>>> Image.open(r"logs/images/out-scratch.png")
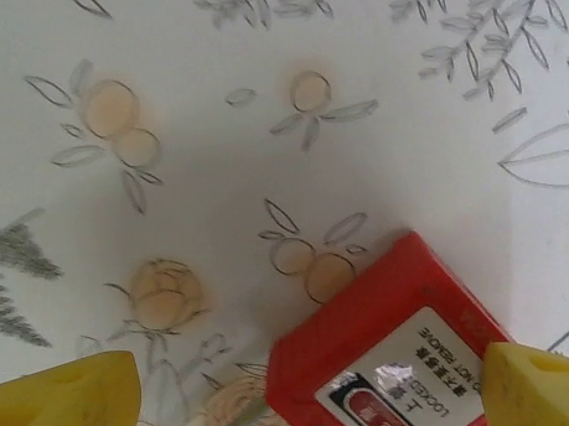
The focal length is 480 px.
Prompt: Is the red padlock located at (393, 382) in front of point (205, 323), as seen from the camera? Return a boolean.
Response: True

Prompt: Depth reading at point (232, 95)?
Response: ~10.2 centimeters.

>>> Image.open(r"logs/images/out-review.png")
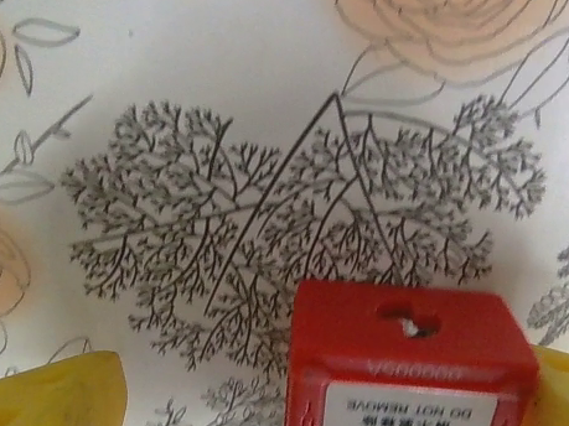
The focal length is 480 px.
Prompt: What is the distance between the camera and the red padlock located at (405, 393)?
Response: ~7.6 centimeters.

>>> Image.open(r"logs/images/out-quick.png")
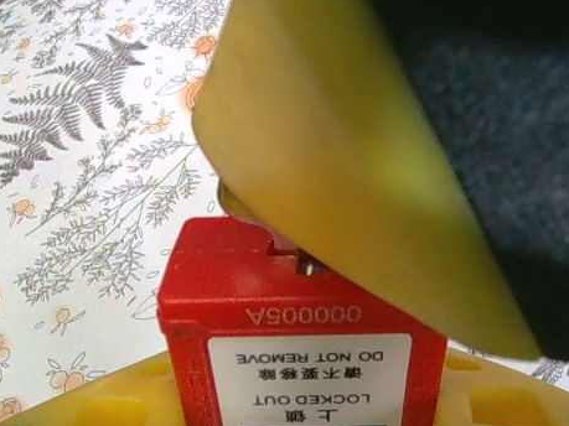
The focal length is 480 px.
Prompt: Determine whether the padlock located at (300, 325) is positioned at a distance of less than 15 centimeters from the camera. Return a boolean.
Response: True

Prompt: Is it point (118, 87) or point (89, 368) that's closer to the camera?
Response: Point (89, 368).

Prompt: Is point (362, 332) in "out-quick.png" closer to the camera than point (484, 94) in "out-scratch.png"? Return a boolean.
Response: True

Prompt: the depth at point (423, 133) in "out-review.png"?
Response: ~7.8 centimeters.

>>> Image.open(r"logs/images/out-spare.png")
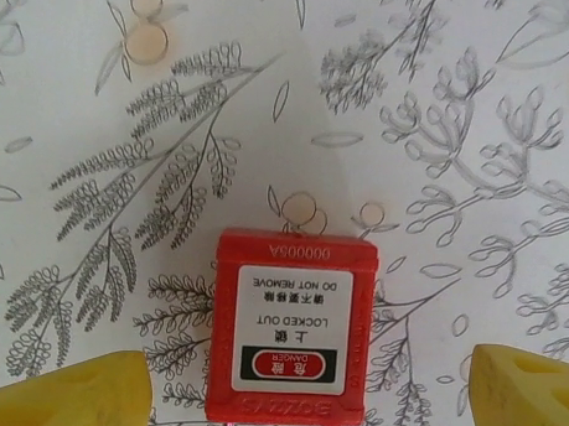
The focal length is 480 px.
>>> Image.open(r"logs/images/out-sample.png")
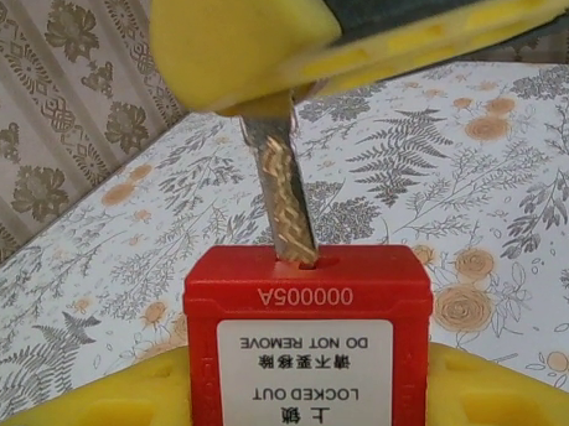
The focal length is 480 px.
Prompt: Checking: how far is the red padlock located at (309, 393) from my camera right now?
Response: ~7.6 centimeters.

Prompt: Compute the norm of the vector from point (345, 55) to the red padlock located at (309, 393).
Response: ~5.1 centimeters.

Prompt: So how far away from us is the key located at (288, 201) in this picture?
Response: ~8.0 centimeters.

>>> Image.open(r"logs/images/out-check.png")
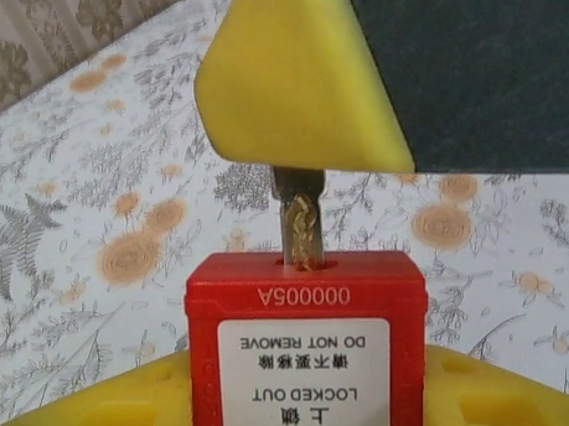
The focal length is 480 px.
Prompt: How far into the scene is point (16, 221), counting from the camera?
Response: ~39.1 centimeters.

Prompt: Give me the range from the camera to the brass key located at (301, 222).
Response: ~8.2 centimeters.

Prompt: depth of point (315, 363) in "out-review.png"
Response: ~7.6 centimeters.

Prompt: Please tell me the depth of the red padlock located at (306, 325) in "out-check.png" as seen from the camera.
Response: ~7.5 centimeters.

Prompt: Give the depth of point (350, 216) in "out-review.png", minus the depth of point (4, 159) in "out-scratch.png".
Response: -2.2 centimeters.

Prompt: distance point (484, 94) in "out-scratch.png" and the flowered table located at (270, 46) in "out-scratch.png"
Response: ~4.6 centimeters.

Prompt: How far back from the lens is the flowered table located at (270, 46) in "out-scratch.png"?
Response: ~9.8 centimeters.

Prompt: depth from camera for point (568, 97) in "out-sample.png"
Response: ~46.3 centimeters.

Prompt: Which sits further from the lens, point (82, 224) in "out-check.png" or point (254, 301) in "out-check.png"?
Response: Point (82, 224) in "out-check.png".

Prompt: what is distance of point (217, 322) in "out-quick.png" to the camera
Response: ~6.2 centimeters.

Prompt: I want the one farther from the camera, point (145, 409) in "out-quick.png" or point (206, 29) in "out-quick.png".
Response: Point (206, 29) in "out-quick.png".

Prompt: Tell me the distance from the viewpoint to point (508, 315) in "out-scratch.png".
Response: ~11.3 centimeters.

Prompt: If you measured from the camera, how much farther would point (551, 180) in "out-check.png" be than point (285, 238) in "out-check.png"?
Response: ~25.7 centimeters.

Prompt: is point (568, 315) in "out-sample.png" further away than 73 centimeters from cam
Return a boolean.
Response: False

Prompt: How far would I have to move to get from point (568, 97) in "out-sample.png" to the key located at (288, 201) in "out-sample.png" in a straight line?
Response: ~48.8 centimeters.

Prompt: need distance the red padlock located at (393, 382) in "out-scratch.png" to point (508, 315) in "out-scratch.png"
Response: ~3.7 centimeters.

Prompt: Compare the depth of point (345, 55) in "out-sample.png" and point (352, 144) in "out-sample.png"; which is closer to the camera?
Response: Point (345, 55) in "out-sample.png".

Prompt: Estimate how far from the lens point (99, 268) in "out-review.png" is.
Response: ~9.5 centimeters.

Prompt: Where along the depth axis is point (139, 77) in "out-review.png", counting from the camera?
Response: ~7.8 centimeters.

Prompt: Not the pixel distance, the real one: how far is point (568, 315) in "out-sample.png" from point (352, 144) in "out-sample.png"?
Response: ~27.3 centimeters.

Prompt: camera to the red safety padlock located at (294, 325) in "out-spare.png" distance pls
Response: ~11.6 centimeters.

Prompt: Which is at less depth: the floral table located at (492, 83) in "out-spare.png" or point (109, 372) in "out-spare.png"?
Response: Point (109, 372) in "out-spare.png".

